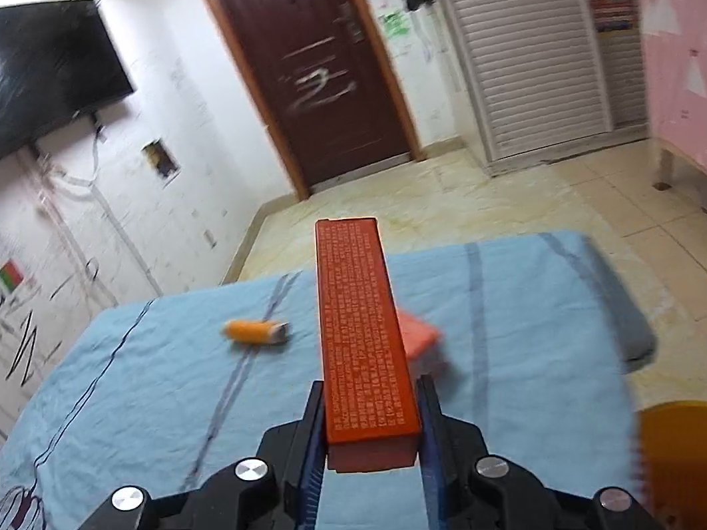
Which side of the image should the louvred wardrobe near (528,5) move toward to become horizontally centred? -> left
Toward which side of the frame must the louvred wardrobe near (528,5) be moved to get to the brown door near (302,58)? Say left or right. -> left
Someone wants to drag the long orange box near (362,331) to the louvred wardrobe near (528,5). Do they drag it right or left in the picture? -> right
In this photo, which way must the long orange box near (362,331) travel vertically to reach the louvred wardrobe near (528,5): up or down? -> up
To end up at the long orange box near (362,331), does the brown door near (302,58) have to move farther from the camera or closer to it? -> closer
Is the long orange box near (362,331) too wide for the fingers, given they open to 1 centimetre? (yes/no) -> yes
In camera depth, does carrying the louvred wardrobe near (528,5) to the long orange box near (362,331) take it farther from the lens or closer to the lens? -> closer
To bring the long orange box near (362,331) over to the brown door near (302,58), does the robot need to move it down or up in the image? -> up
